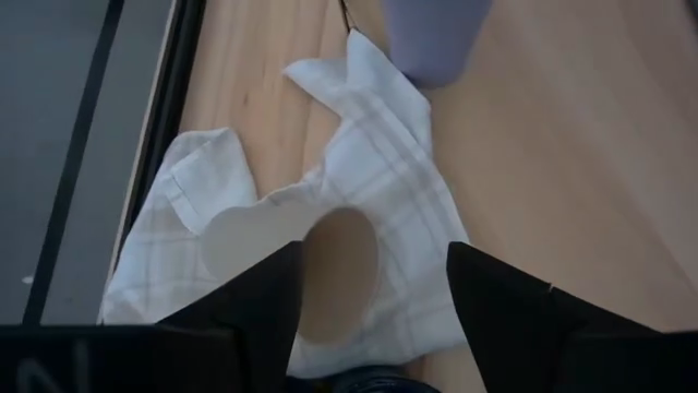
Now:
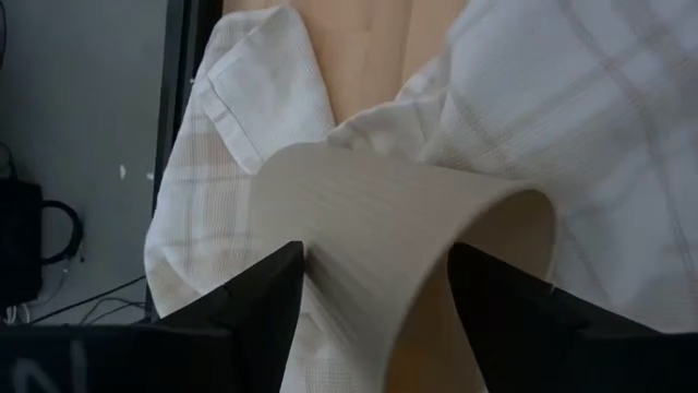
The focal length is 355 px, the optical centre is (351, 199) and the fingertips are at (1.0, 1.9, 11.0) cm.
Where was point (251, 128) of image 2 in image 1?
[199, 205]
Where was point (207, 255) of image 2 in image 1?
[163, 293]
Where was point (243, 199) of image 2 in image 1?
[190, 253]
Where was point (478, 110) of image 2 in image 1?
[338, 185]
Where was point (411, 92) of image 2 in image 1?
[307, 180]
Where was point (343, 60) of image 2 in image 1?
[265, 164]
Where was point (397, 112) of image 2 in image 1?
[299, 189]
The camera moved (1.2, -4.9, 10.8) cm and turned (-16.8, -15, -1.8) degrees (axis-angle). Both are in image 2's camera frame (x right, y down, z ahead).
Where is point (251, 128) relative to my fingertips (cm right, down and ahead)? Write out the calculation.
Match in image 1: (199, 205)
Lens distortion: small
With the camera's turn undone = (199, 205) rotated by (16.8, 15, 1.8) degrees = (298, 98)
Parallax in x = 298 - 251 = 47 px
Pixels from centre = 298 - 351 = -53 px
Depth = (focal length × move right - pixels from centre × move ahead) / parallax = (355 × 1.2 - (-53) × 10.8) / 47 = (426 - (-572.4)) / 47 = 998.4 / 47 = 21.2 cm
Right of the camera = (x - centre x) × depth / focal length = (251 - 351) × 21.2 / 355 = -6.0 cm
Down from the camera = (y - centre y) × depth / focal length = (128 - 199) × 21.2 / 355 = -4.2 cm
Offset = (right, down, depth) - fingertips = (-6.0, -4.2, 21.2) - (1.0, 1.9, 11.0) = (-7.0, -6.1, 10.2) cm
Between the fingers? no
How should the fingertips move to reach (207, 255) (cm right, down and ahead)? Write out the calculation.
Match in image 1: (163, 293)
Lens distortion: small
With the camera's turn undone = (163, 293) rotated by (16.8, 15, 1.8) degrees = (273, 179)
Parallax in y = 179 - 255 = -76 px
Pixels from centre = 179 - 199 = -20 px
Depth = (focal length × move down - pixels from centre × move ahead) / parallax = (355 × (-4.9) - (-20) × 10.8) / (-76) = (-1739.5 - (-216)) / (-76) = -1523.5 / (-76) = 20.0 cm
Right of the camera = (x - centre x) × depth / focal length = (207 - 351) × 20.0 / 355 = -8.1 cm
Down from the camera = (y - centre y) × depth / focal length = (255 - 199) × 20.0 / 355 = 3.2 cm
Offset = (right, down, depth) - fingertips = (-8.1, 3.2, 20.0) - (1.0, 1.9, 11.0) = (-9.1, 1.3, 9.0) cm
Between the fingers? no
